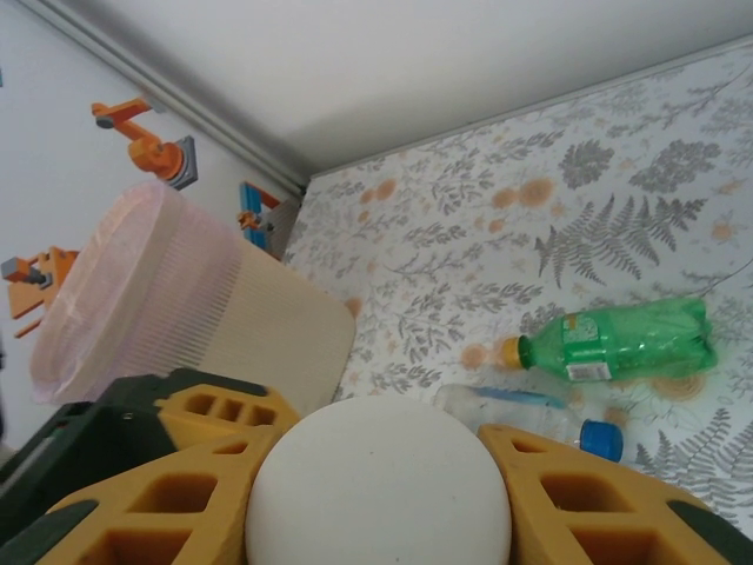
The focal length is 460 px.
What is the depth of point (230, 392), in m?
0.18
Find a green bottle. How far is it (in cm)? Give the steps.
Position in the image: (657, 338)
Edge pixels: (504, 363), (710, 333)
Apparent span = sqrt((710 - 504)**2 + (363 - 333)**2) = 208 px
Actual span ~ 15.9 cm
Depth = focal length * actual span / apparent span = 460 * 15.9 / 208 = 35.2 cm
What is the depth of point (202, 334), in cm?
46.7
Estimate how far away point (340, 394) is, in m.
0.61
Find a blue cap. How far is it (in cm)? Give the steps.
Position in the image: (600, 438)
Edge pixels: (581, 432), (622, 446)
Apparent span = sqrt((622 - 581)**2 + (446 - 432)**2) = 43 px
Actual span ~ 3.1 cm
Depth = focal length * actual span / apparent span = 460 * 3.1 / 43 = 33.2 cm
